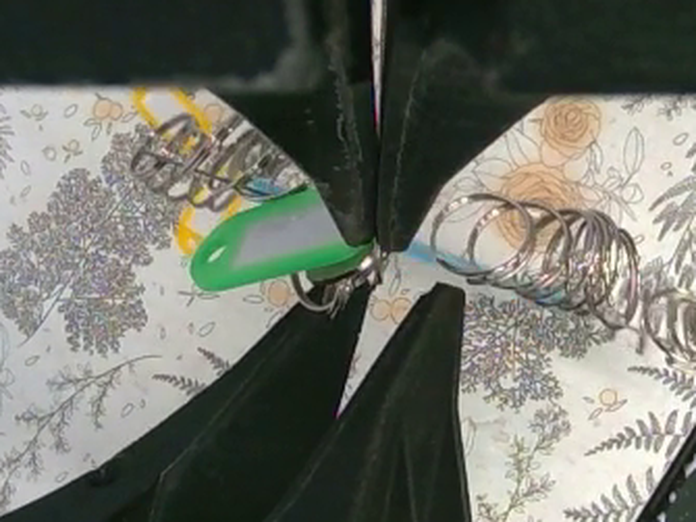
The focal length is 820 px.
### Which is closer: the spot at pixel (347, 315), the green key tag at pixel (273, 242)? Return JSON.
{"value": "green key tag at pixel (273, 242)"}

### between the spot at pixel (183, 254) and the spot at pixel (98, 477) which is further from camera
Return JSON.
{"value": "spot at pixel (183, 254)"}

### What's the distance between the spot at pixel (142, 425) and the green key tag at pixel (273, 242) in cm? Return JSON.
{"value_cm": 27.5}

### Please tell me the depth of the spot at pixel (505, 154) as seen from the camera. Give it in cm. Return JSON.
{"value_cm": 37.7}

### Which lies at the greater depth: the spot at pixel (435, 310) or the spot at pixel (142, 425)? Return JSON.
{"value": "spot at pixel (142, 425)"}

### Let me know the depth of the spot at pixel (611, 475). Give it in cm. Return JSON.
{"value_cm": 35.7}

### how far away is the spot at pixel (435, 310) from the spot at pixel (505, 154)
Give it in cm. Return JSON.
{"value_cm": 20.9}

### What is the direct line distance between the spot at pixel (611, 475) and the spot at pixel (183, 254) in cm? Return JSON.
{"value_cm": 23.0}

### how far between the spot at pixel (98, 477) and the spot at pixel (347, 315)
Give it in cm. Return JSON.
{"value_cm": 7.1}

